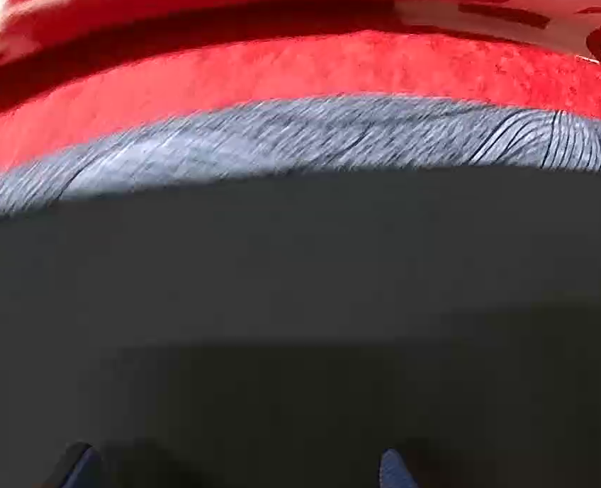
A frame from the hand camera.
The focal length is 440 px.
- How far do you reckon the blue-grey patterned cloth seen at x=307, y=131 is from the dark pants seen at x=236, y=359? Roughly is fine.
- 9 centimeters
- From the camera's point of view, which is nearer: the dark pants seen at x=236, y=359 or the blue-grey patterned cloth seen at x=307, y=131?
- The dark pants
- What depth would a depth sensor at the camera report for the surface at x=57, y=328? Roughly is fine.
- 13 centimeters
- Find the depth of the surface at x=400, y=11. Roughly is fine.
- 24 centimeters
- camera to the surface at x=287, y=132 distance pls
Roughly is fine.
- 16 centimeters
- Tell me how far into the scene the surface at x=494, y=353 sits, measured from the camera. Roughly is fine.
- 13 centimeters
